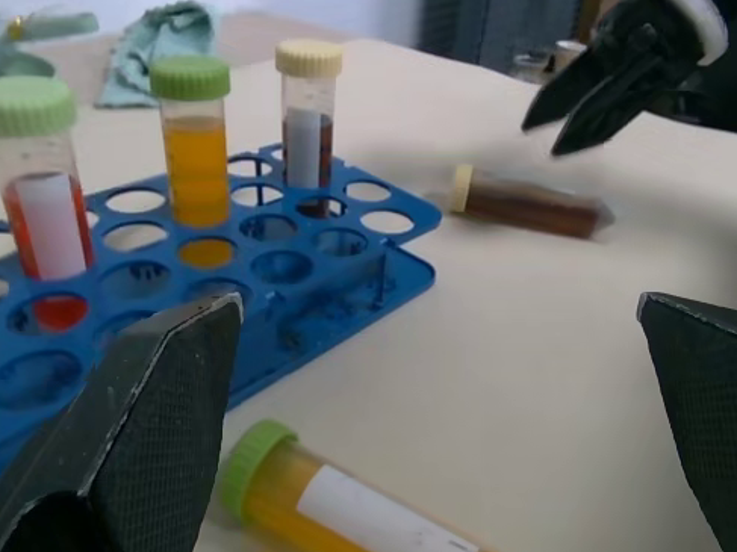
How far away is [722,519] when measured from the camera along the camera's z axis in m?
0.08

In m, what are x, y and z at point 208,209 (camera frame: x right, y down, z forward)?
(-0.076, -0.032, 0.287)

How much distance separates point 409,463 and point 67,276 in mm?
157

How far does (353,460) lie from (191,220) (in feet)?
0.45

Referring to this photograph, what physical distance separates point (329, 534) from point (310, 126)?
7.99 inches

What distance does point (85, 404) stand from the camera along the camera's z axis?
0.214 feet

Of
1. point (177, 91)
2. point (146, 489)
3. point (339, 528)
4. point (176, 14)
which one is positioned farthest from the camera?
point (176, 14)

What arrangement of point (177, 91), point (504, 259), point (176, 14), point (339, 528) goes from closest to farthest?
point (339, 528) → point (177, 91) → point (504, 259) → point (176, 14)

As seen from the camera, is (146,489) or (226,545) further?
(226,545)

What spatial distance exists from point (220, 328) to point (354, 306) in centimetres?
21.0

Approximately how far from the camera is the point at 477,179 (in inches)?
15.75

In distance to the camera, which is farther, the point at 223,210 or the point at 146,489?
the point at 223,210

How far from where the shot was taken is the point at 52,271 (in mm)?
243

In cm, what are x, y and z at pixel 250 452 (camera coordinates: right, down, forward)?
(-3.9, 5.9, 20.1)

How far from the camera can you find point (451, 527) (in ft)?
0.68

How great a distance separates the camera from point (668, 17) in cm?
32.5

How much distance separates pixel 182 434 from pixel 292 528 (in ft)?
0.43

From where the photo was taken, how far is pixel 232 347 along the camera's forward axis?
9.5cm

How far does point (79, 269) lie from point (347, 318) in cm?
12.0

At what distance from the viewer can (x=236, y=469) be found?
0.651 feet

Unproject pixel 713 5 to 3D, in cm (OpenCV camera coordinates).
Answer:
(19.1, -15.1, 31.9)

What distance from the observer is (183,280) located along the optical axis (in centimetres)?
25.2

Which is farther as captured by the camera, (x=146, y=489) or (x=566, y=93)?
(x=566, y=93)
